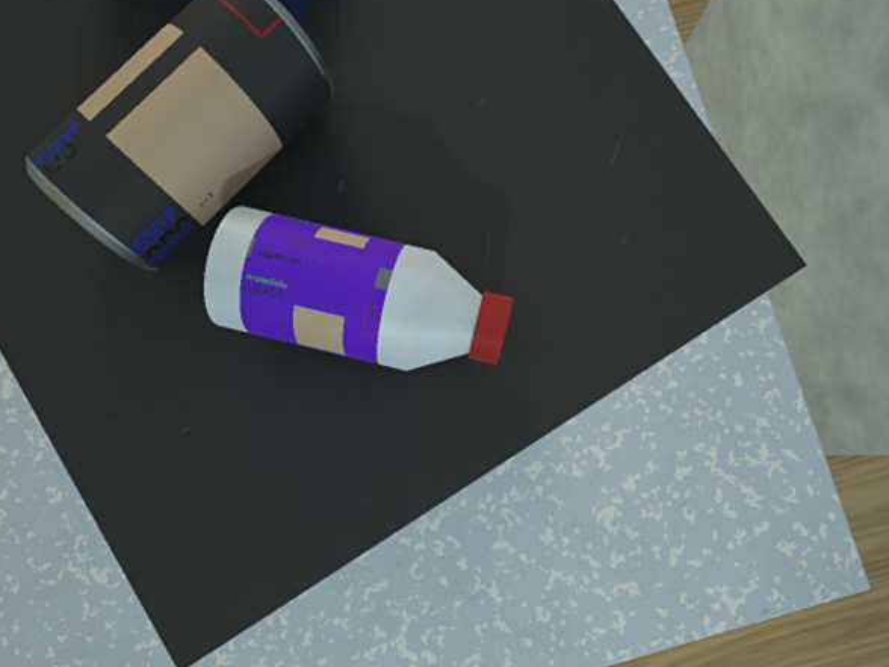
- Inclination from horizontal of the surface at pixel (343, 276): 3 deg
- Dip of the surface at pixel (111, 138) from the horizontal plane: 6 deg
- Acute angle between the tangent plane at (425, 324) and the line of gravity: 53 deg
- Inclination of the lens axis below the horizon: 79 deg
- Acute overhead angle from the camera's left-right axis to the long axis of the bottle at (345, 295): 14 deg
